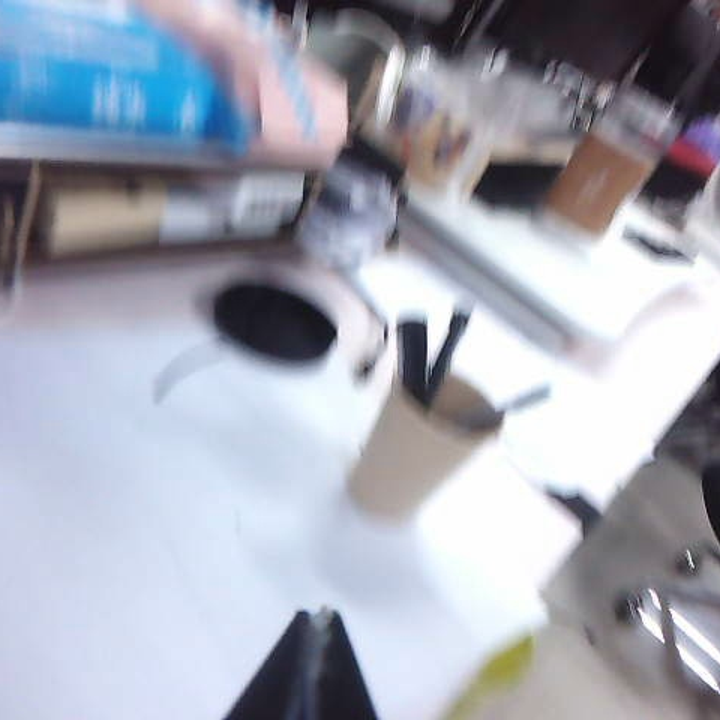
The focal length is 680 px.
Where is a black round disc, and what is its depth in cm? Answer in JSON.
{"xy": [266, 318], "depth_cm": 54.5}
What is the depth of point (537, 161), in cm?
91.9
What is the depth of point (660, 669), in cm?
154.8
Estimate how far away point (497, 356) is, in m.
0.70
